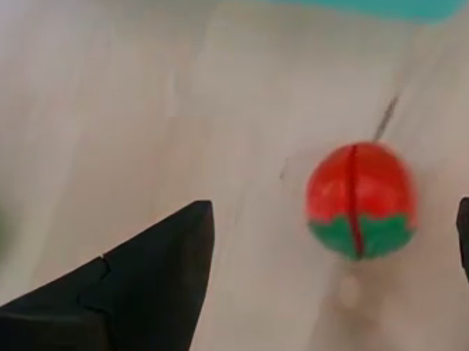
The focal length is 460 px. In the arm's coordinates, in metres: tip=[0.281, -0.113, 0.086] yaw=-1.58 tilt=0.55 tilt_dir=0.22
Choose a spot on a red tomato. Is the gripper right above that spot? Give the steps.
Red tomato: pixel (358, 201)
Where the gripper would land: (333, 225)
Error right in the picture: about 0.009 m
Error up in the picture: about 0.008 m
Picture right, in the arm's axes = (cos(yaw), sin(yaw)) = (cos(-1.58), sin(-1.58)) = (-0.009, -1.000)
Picture up, in the arm's axes = (-sin(yaw), cos(yaw)) = (1.000, -0.009)
Move = error right * picture right + error up * picture up = 0.009 * (-0.009, -1.000) + 0.008 * (1.000, -0.009) = (0.008, -0.009) m
Target = tip + move = (0.281, -0.113) + (0.008, -0.009) = (0.289, -0.122) m
Length of the move = sqrt(0.008^2 + (-0.009)^2) = 0.012 m
Lined up (within 0.02 m)? 0.012 < 0.02, so yes
